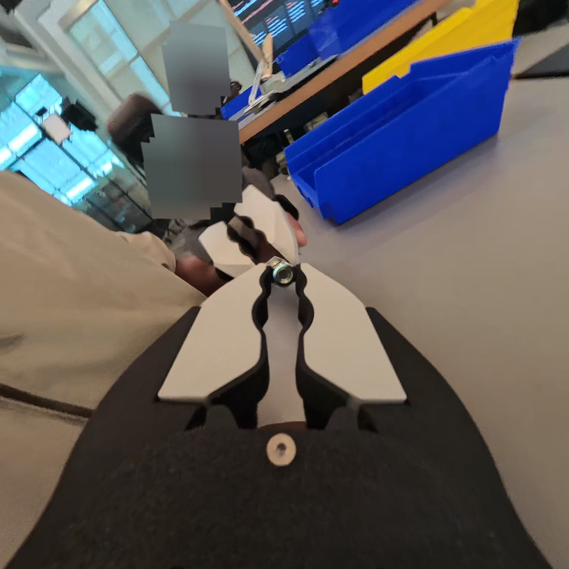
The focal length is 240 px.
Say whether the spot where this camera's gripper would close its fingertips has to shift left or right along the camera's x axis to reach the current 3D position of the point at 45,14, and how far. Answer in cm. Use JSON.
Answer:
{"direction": "left", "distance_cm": 310.4}

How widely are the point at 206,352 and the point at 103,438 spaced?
0.030m

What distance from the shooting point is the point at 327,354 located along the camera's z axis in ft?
0.246

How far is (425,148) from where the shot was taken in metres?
0.340

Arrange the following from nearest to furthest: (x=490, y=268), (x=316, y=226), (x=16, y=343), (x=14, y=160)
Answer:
(x=16, y=343)
(x=490, y=268)
(x=316, y=226)
(x=14, y=160)

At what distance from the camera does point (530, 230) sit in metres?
0.231

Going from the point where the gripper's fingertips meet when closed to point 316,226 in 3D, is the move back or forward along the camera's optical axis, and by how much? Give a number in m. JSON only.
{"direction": "forward", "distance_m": 0.282}

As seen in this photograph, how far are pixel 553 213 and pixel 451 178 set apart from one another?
0.133 meters

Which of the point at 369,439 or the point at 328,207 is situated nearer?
the point at 369,439

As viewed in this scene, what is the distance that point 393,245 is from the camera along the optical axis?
0.306 m

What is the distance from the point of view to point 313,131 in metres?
0.473

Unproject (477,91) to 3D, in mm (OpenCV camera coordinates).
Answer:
(246, -246, 304)

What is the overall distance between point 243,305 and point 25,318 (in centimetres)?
22.0

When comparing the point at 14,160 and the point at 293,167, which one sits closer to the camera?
the point at 293,167

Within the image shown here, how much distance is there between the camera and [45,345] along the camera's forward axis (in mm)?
196

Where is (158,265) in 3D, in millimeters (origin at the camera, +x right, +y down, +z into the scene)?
(-180, -27, 342)

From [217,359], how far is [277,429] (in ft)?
0.590

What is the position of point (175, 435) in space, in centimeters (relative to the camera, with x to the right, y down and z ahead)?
(-2.5, 3.4, 5.4)

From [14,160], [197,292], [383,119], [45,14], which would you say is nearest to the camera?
[197,292]

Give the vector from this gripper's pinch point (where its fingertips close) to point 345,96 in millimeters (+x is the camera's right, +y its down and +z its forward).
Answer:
(178, -536, 547)

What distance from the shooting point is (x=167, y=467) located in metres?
0.047

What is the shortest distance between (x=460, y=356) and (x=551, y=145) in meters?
0.305

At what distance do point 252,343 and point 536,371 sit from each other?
20.5cm

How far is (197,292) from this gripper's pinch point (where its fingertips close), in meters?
0.249

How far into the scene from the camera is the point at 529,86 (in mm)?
394

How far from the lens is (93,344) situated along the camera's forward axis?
220 mm

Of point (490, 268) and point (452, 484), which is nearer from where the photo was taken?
point (452, 484)
